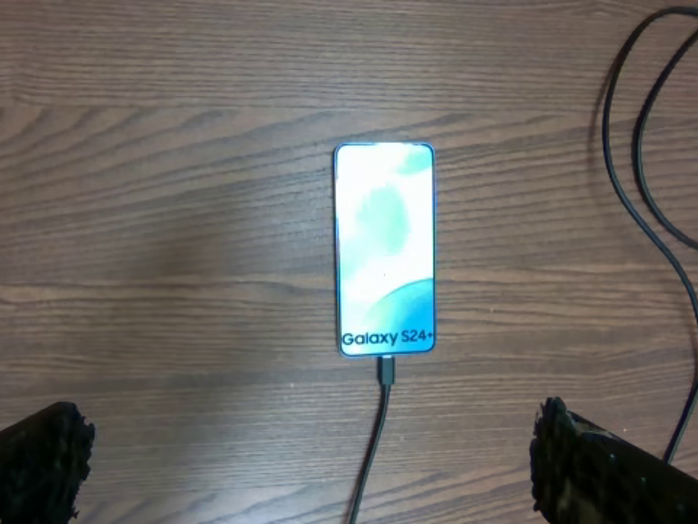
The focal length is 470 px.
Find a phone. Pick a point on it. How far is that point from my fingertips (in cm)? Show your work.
Where the fingertips would meet: at (312, 430), depth ≈ 9.5 cm
Phone: at (384, 169), depth ≈ 34.6 cm
Forward = object depth − fingertip depth = 34.6 − 9.5 = 25.1 cm
Right of the fingertips ≈ 5.0 cm
Down from the fingertips ≈ -10.2 cm
Straight-line distance = √(forward² + right² + down²) = √(25.1² + 5.0² + (-10.2)²) = 27.6 cm
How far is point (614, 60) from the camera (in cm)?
37.6
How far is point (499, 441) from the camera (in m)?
0.384
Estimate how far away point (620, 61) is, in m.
0.375
